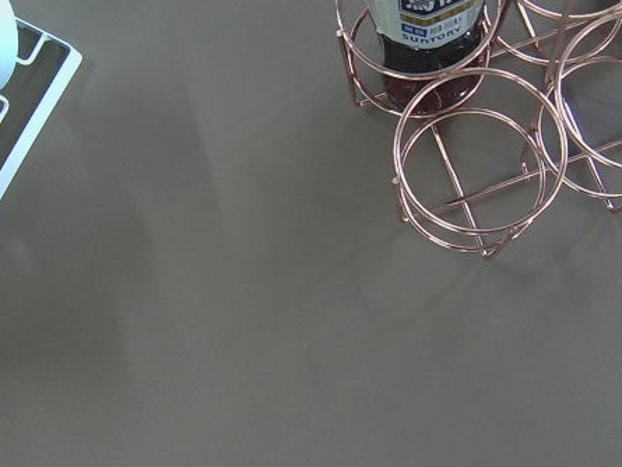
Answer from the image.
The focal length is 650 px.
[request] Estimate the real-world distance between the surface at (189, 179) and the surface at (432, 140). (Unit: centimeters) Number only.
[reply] 17.3
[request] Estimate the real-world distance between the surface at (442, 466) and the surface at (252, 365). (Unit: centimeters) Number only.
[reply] 14.1
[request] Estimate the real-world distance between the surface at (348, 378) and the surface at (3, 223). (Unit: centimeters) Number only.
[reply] 27.3
